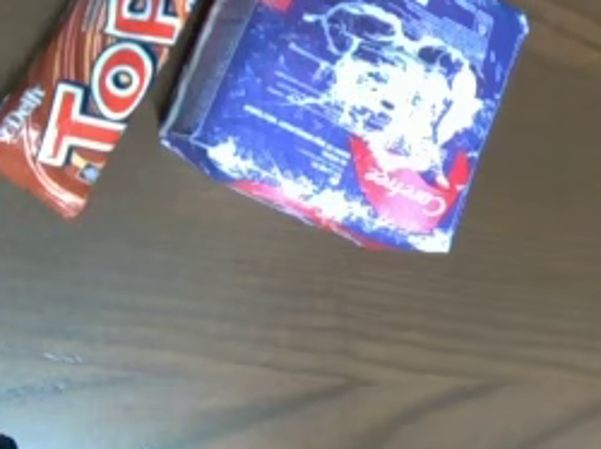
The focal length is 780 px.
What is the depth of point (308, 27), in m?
0.309
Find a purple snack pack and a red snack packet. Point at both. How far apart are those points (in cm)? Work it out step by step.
Purple snack pack: pixel (349, 68), depth ≈ 31.7 cm
Red snack packet: pixel (49, 135), depth ≈ 30.1 cm
Difference across the image ≈ 11.9 cm
Depth difference = 31.7 - 30.1 = 1.6 cm
Distance = sqrt(difference across the image^2 + depth difference^2) = sqrt(11.9^2 + 1.6^2) = 12.0 cm
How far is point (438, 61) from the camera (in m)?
0.335
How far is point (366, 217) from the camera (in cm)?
33.1
